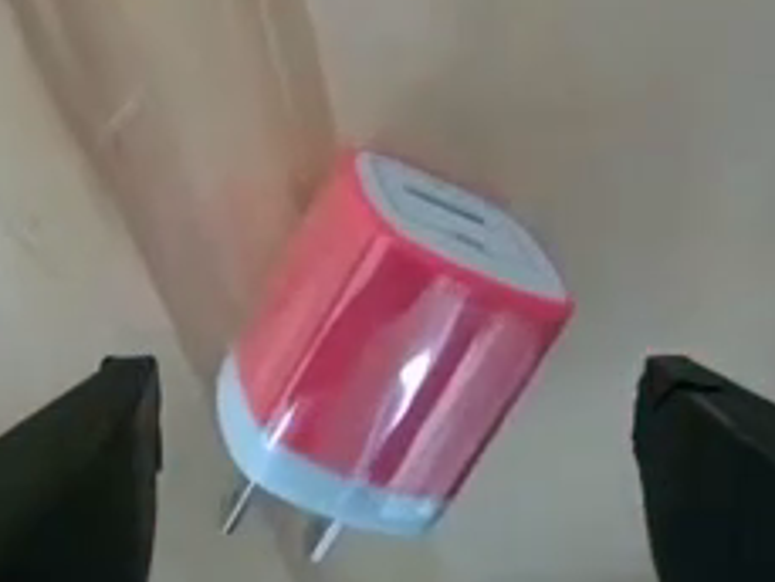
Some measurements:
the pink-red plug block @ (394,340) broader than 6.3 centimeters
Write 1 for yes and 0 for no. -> 0
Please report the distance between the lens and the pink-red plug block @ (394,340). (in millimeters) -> 121 millimeters or so.
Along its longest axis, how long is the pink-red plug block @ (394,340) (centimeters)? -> around 4.6 centimeters
